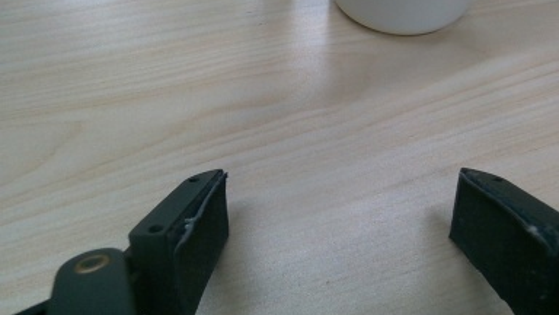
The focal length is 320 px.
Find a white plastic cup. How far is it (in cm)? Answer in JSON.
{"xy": [405, 13], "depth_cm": 13.6}
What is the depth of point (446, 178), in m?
0.114
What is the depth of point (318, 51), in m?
0.145
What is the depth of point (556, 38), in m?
0.149
